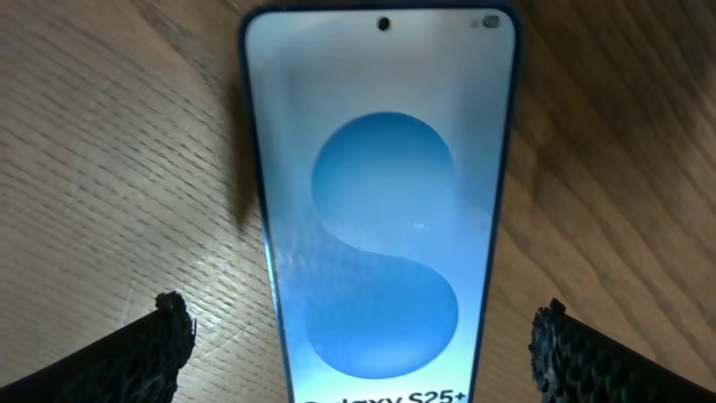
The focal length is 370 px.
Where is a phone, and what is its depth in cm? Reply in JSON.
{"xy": [378, 80], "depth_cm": 10.0}
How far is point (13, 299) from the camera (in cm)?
12.2
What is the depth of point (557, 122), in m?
0.117
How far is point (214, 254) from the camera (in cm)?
12.3
